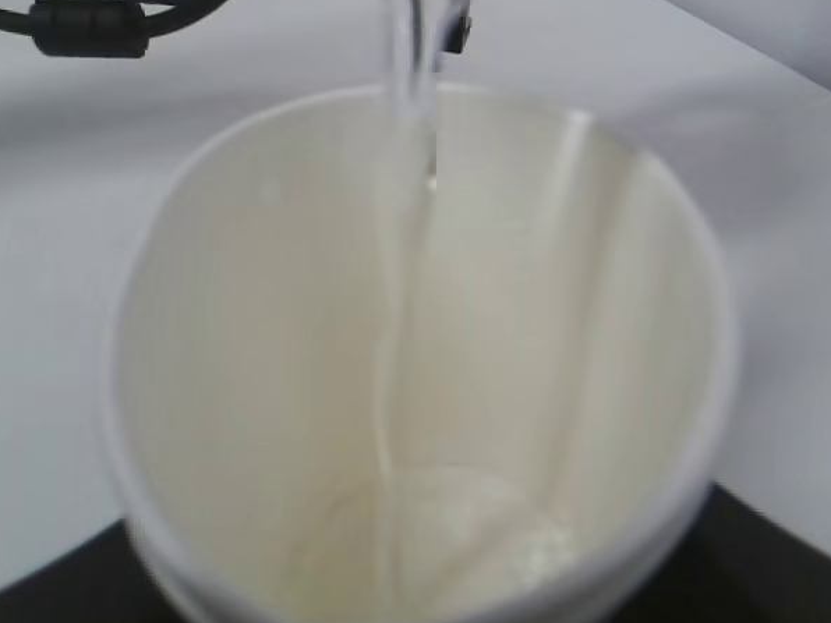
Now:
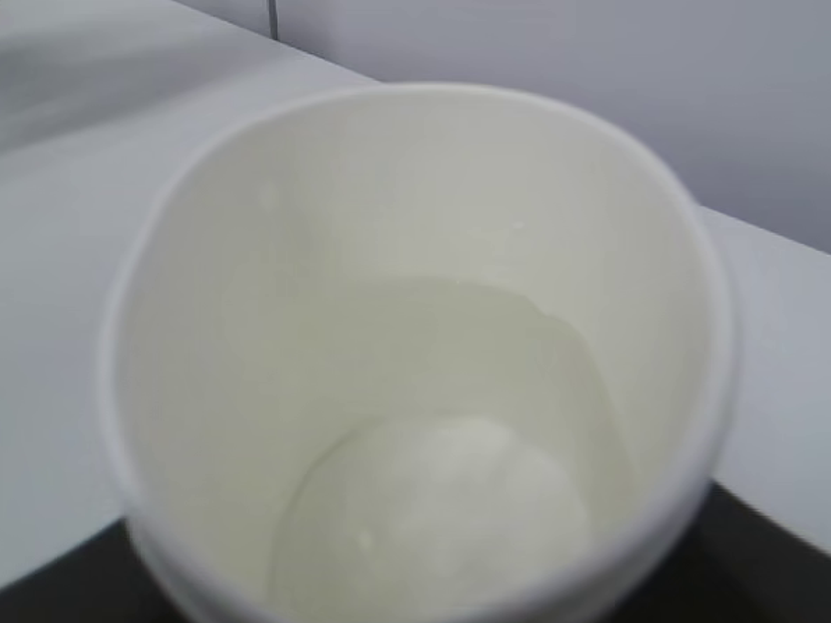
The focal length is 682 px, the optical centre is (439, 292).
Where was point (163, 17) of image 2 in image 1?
[710, 50]
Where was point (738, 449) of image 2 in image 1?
out of view
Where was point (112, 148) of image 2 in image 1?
[723, 239]
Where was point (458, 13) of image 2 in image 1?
out of view
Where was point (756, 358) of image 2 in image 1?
out of view
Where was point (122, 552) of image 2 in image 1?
on the gripper
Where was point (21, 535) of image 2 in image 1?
out of view
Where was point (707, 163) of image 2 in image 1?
out of view
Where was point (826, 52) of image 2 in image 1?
out of view
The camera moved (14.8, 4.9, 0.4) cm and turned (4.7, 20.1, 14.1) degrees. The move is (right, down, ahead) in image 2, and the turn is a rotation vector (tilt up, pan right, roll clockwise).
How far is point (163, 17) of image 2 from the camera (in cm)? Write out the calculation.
Same point in image 1: (710, 50)
Lens distortion: small
Corrected for the turn = (710, 50) rotated by (-4.7, -20.1, -14.1) degrees = (403, 98)
Disparity in x = 403 - 163 = 240 px
Pixels from centre = 403 - 439 = -36 px
Depth = (focal length * move right - pixels from centre * move ahead) / disparity = (682 * 14.8 - (-36) * 0.4) / 240 = (10093.6 - (-14.4)) / 240 = 10108 / 240 = 42.1 cm
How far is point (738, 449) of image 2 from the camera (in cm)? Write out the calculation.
Same point in image 1: out of view, so can't triangulate
Estimated depth ≈ 17.4 cm
